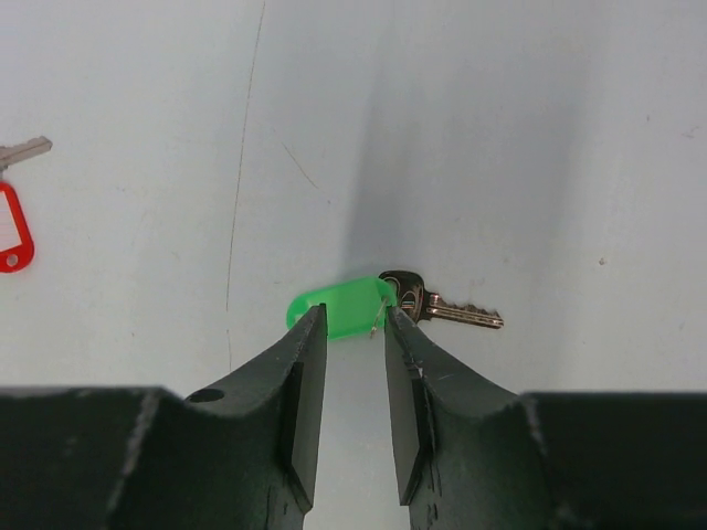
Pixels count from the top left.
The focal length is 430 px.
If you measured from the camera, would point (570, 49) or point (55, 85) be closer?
point (570, 49)
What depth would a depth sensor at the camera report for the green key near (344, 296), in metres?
0.185 meters
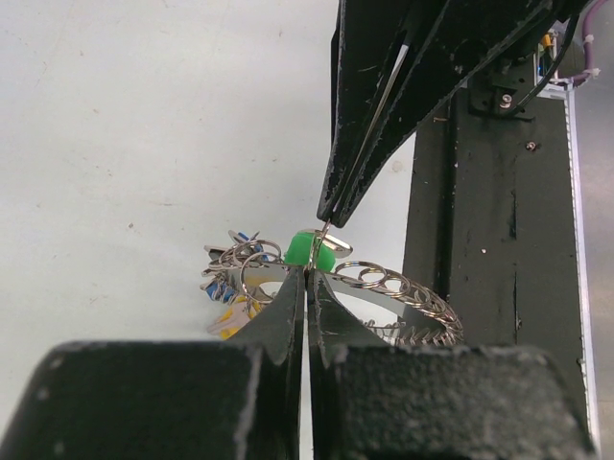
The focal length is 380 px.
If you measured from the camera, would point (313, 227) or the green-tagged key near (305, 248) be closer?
the green-tagged key near (305, 248)
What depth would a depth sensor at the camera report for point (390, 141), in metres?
0.122 meters
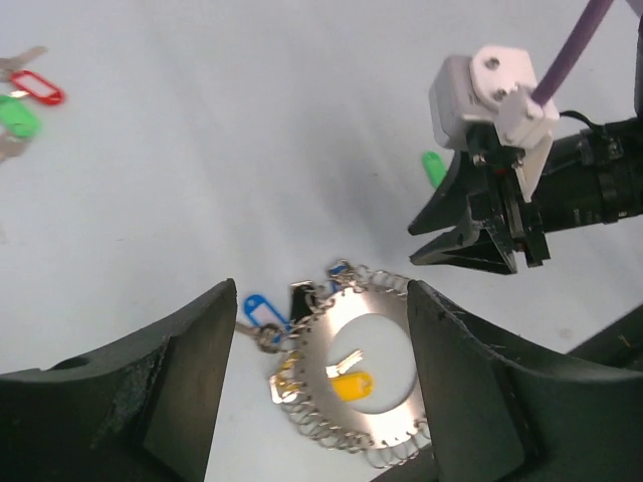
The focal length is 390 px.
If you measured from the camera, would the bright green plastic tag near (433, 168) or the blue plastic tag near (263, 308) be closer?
the blue plastic tag
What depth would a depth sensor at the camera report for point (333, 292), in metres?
0.360 meters
